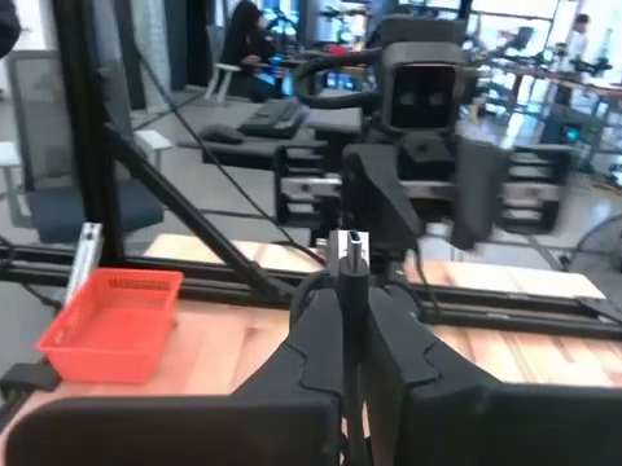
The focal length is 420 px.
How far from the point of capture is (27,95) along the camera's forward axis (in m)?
1.68

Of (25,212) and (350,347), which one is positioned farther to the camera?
(25,212)

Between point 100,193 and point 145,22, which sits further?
point 145,22

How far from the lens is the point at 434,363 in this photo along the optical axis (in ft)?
0.22

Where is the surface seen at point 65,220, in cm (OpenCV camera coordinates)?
(-95.6, -4.8, 162.0)

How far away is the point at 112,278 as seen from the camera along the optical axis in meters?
0.53

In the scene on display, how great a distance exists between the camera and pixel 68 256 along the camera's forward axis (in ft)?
2.02

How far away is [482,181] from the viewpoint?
231mm

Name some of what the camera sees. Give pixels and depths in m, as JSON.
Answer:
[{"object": "USB plug", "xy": [351, 249], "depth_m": 0.106}]

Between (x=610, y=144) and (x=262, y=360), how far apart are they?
5.29 metres

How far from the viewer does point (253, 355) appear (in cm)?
49.8

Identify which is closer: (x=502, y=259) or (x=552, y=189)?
(x=552, y=189)

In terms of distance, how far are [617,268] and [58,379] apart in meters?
2.33

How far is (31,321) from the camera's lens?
564mm

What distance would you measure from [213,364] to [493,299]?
41.0 centimetres

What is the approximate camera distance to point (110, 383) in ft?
1.44

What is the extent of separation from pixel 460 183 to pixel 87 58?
41.4 centimetres

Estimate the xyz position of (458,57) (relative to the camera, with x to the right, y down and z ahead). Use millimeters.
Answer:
(90, -107, 257)
